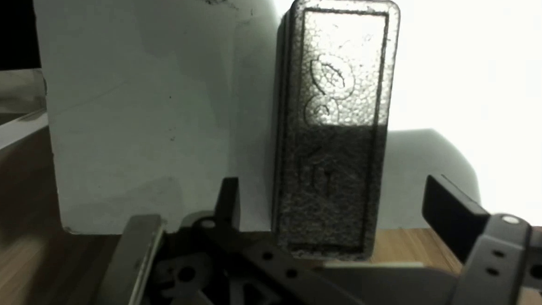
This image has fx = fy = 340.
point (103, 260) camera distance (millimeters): 426
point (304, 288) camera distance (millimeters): 78
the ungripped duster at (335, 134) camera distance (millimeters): 157
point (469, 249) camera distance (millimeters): 127
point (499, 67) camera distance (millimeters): 178
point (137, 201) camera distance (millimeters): 197
